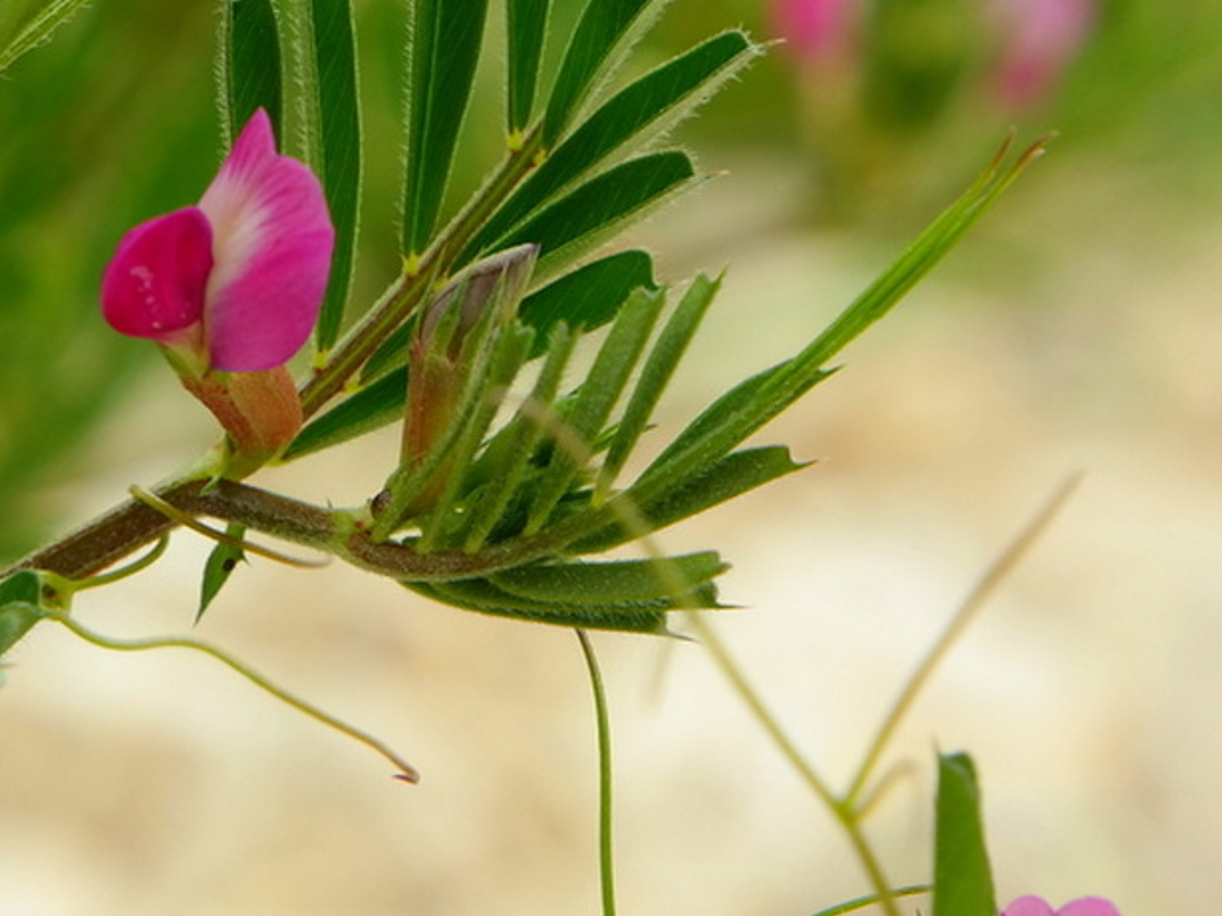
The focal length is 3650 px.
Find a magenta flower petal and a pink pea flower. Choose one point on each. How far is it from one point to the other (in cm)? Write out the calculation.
Magenta flower petal: pixel (265, 255), depth: about 16.9 cm
Pink pea flower: pixel (233, 291), depth: about 17.0 cm
Difference across the image: about 0.2 cm
Depth difference = 17.0 - 16.9 = 0.1 cm
Straight-line distance = sqrt(difference across the image^2 + depth difference^2) = sqrt(0.2^2 + 0.1^2) = 0.2 cm
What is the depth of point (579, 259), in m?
0.176
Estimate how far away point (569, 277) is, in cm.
17.9
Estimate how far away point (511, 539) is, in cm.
16.6
